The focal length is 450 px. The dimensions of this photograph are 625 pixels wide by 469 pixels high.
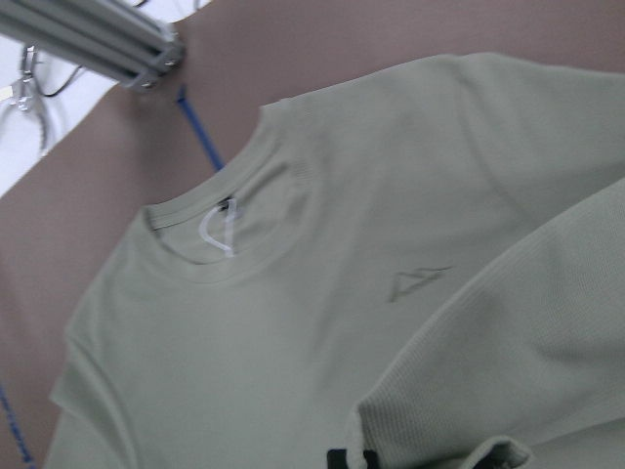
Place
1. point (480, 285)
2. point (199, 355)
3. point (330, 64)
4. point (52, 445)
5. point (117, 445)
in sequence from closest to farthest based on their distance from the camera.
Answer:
point (480, 285) → point (330, 64) → point (199, 355) → point (117, 445) → point (52, 445)

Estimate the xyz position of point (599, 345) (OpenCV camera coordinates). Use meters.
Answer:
(0.150, 0.059, 0.237)

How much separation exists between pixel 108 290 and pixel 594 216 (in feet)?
1.44

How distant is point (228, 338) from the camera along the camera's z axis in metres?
0.43

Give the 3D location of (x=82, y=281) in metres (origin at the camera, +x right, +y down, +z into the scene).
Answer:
(-0.251, 0.053, 0.490)

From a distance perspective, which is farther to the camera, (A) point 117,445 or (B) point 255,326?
(A) point 117,445

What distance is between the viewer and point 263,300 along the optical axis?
412 millimetres

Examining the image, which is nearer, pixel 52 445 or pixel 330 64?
pixel 330 64

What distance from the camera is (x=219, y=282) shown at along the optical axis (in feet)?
1.40

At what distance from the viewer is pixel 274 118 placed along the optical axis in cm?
40.3

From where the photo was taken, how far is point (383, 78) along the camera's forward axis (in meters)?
0.37

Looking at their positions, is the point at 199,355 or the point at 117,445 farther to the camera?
the point at 117,445

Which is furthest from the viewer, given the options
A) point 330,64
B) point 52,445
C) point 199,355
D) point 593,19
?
point 52,445

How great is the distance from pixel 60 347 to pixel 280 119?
1.167 ft

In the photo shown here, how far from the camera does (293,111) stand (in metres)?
0.40

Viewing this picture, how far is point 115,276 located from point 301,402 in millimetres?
233

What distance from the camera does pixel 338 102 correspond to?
1.270ft

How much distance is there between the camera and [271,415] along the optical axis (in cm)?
40.8

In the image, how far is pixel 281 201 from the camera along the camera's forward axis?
405 millimetres

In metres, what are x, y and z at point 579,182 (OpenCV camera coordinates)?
(0.191, -0.036, 0.323)

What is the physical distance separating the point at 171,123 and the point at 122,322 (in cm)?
21.1

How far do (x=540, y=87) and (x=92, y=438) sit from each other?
0.54 metres

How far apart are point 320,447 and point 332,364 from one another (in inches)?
2.87
